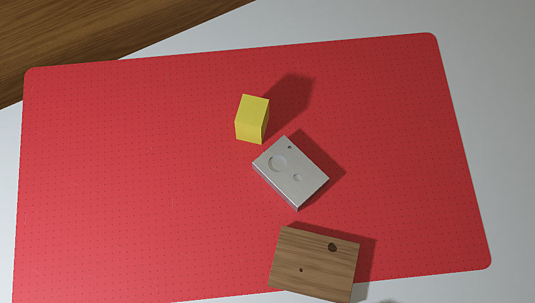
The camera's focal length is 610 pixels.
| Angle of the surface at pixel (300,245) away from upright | 90 deg |
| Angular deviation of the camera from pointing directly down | 23 deg |
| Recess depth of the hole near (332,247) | 0.9 centimeters |
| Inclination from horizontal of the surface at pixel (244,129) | 90 deg |
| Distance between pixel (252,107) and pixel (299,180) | 11.5 centimeters |
